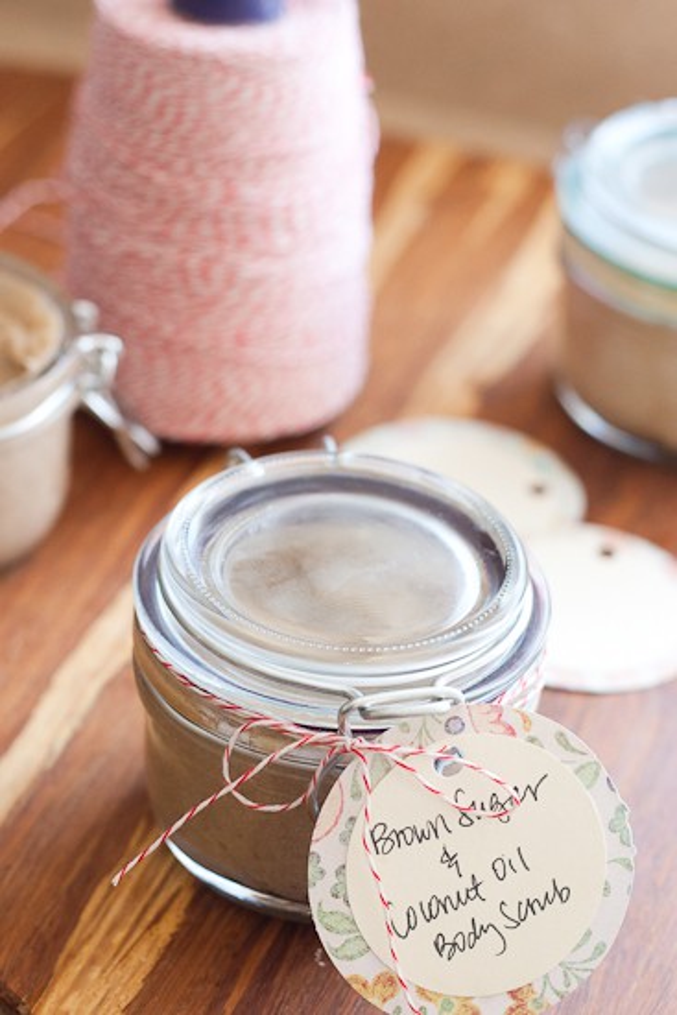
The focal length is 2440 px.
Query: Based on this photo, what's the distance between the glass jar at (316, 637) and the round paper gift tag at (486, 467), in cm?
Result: Close to 17.5 centimeters.
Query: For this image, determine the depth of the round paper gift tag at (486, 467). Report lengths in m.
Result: Looks like 0.696 meters.
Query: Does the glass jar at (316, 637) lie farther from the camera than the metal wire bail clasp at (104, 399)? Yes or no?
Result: No
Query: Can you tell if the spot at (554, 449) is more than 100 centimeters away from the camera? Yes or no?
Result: No
